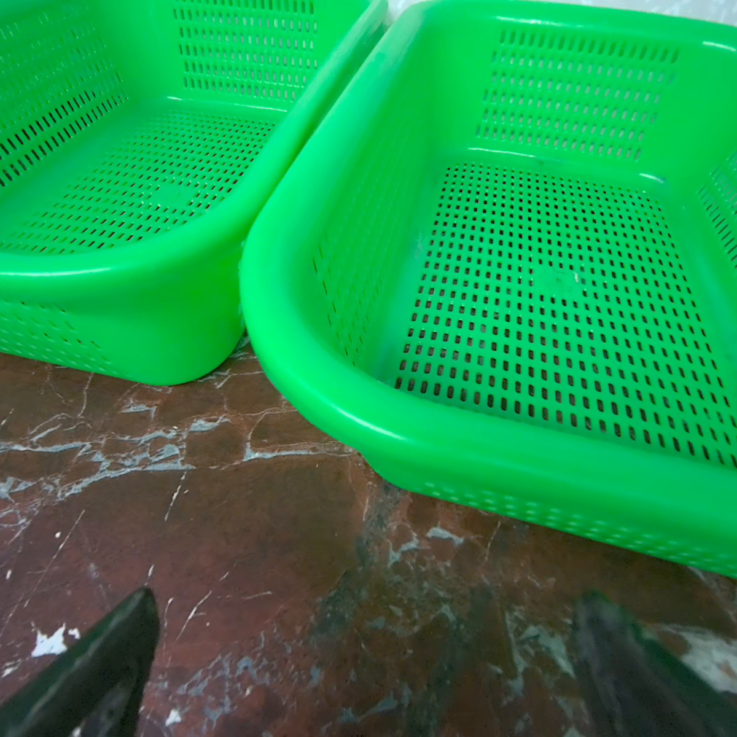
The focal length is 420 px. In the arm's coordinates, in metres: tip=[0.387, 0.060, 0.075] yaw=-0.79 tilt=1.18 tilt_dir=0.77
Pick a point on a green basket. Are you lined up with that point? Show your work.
Green basket: pixel (603, 269)
Spot straight below the gripper: (351, 661)
Offset right in the image ≈ 0.163 m
Offset up in the image ≈ 0.199 m
Image right, in the arm's axes = (cos(yaw), sin(yaw)) = (cos(-0.79), sin(-0.79)) = (0.704, -0.710)
Image up, in the arm's axes = (-sin(yaw), cos(yaw)) = (0.710, 0.704)
Move = offset right × image right + offset up × image up = 0.163 × (0.704, -0.710) + 0.199 × (0.710, 0.704) = (0.256, 0.024) m
Goal = tip + move = (0.387, 0.060) + (0.256, 0.024) = (0.643, 0.084) m
Distance to move = √(0.256² + 0.024²) = 0.257 m
Lined up (within 0.02 m)? 0.257 ≥ 0.02, so no
